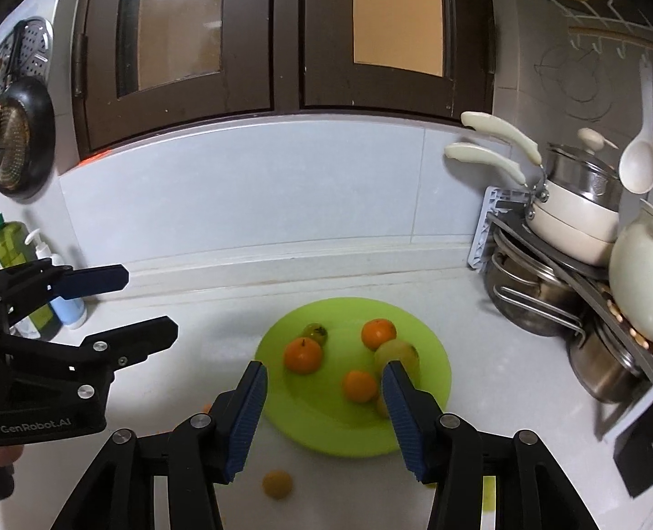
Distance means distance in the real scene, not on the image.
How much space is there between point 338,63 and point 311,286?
14.14 inches

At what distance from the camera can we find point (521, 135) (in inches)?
11.12

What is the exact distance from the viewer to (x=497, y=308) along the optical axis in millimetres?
390

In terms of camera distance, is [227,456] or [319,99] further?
[319,99]

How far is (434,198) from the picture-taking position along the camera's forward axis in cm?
42.7

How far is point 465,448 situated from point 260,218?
38.8 cm

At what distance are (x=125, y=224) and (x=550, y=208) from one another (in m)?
0.63

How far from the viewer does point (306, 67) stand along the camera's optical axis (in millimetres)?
347

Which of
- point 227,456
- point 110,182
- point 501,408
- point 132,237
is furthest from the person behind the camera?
point 132,237

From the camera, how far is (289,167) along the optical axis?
1.212ft

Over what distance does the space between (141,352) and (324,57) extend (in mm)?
437

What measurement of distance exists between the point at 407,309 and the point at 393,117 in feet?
0.99

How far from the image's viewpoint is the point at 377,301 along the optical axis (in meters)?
0.37

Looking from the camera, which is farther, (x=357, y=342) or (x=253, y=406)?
(x=357, y=342)

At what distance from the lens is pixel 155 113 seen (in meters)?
0.34

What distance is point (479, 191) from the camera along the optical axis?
429 millimetres

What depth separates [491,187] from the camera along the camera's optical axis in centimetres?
38.8

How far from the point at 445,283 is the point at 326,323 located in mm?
229

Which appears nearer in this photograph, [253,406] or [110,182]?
[253,406]

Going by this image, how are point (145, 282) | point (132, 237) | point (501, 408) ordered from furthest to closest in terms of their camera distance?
point (145, 282) > point (132, 237) > point (501, 408)

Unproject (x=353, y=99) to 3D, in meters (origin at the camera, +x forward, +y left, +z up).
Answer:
(0.386, -0.042, 0.261)

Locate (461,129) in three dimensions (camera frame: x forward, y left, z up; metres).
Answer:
(0.404, -0.230, 0.240)

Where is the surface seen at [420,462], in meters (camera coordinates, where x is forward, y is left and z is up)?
(0.062, -0.027, -0.055)
